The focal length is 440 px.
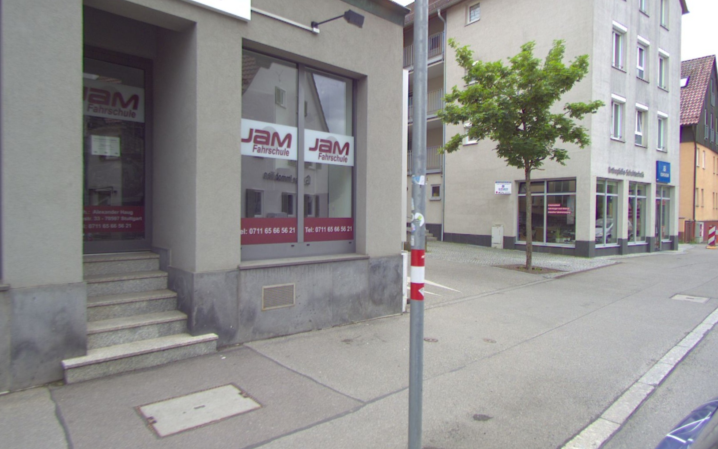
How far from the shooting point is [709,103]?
109 feet

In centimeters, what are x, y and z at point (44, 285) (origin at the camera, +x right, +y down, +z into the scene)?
(-257, 48, 342)

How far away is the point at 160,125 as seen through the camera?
507 centimetres

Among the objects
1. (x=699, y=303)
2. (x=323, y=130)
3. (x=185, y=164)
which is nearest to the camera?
(x=185, y=164)

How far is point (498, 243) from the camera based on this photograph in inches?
761

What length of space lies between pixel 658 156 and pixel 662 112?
2159 mm

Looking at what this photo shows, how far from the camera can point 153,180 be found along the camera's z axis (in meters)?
5.23

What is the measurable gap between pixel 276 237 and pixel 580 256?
13706 mm

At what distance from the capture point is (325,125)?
23.1 ft

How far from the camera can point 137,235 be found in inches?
202

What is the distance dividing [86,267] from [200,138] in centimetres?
181

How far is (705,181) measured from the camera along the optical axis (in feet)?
109

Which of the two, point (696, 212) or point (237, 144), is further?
point (696, 212)

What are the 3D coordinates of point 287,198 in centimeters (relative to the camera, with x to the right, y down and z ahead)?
(-133, -46, 801)

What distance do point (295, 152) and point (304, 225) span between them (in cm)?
89

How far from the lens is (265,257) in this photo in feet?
16.8

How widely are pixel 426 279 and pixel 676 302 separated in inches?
175

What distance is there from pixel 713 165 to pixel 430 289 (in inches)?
1448

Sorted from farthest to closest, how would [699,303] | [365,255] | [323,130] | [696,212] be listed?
[696,212], [699,303], [323,130], [365,255]

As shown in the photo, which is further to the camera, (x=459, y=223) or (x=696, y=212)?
(x=696, y=212)

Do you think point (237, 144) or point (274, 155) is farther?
point (274, 155)

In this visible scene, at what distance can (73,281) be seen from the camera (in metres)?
3.57

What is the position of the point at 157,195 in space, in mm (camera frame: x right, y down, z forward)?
(-2462, -344, 5188)
